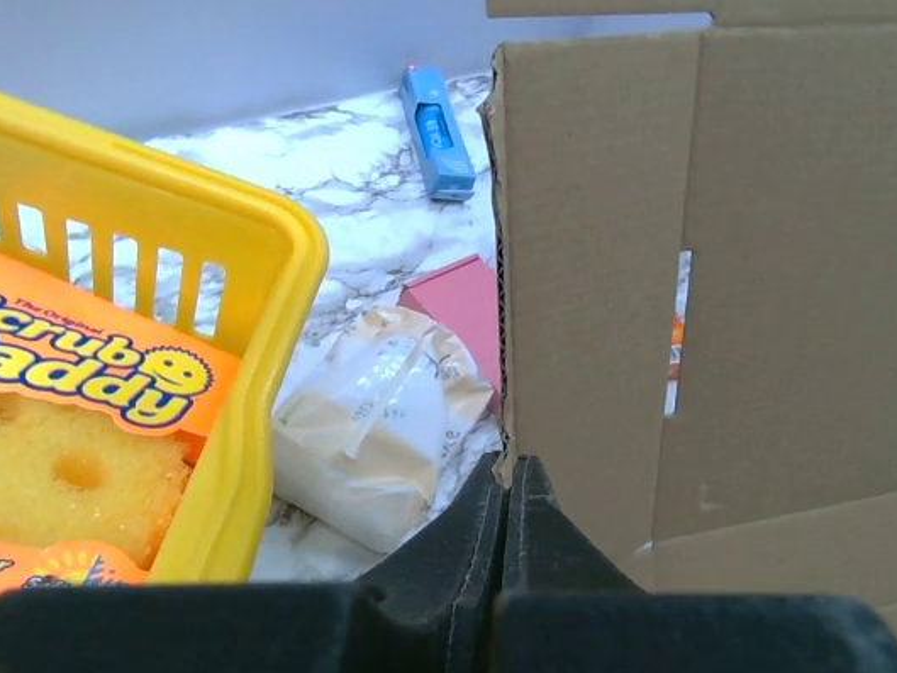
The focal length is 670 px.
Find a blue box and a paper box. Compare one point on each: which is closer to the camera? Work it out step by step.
Blue box: pixel (443, 158), depth ≈ 61.0 cm
Paper box: pixel (458, 294), depth ≈ 53.2 cm
Depths: 53.2 < 61.0
Closer to the camera: paper box
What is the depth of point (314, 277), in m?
0.22
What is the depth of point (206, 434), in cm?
22.9
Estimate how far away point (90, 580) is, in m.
0.17
